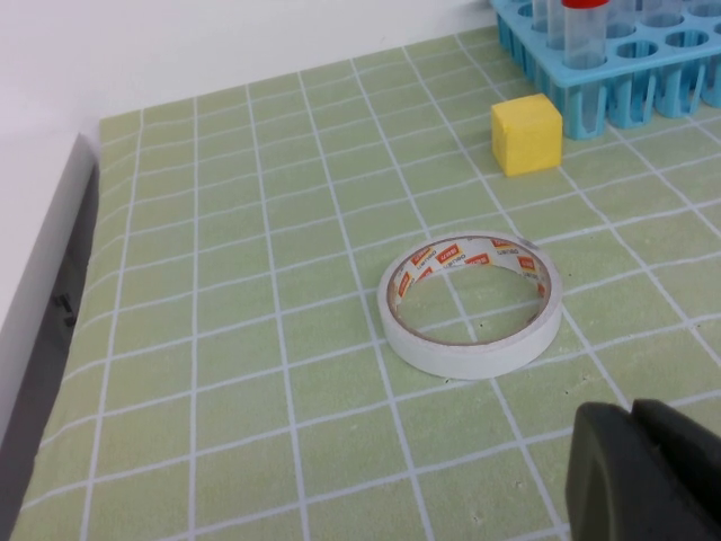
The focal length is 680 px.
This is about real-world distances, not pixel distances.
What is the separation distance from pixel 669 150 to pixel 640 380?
191 mm

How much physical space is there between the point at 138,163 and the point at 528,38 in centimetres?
31.0

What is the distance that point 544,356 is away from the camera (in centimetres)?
32.1

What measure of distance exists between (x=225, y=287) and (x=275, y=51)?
0.948 ft

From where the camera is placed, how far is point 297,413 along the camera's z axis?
32.2 cm

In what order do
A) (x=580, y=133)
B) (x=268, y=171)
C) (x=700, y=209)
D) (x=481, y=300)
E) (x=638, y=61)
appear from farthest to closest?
(x=268, y=171)
(x=580, y=133)
(x=638, y=61)
(x=700, y=209)
(x=481, y=300)

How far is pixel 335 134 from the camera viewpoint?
52.5cm

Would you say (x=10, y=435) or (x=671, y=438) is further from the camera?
(x=10, y=435)

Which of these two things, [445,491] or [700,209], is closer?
[445,491]

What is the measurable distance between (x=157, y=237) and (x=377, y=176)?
15.4 centimetres

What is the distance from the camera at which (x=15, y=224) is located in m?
0.504

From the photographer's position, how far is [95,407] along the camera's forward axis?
0.349 meters

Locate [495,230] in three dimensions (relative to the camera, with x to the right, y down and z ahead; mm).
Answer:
(77, -27, 400)

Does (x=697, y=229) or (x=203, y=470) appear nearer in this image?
(x=203, y=470)

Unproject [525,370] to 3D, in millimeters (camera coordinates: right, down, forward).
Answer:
(75, 43, 317)

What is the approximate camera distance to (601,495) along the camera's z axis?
9.2 cm

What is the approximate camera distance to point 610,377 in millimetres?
306

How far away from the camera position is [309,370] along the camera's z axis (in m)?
0.341

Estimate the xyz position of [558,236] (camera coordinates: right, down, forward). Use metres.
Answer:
(0.110, -0.023, 0.386)

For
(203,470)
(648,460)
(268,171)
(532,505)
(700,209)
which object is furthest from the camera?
(268,171)

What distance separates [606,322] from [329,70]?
1.248 feet

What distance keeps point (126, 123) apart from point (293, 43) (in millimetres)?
162

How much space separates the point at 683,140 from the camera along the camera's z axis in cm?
43.6
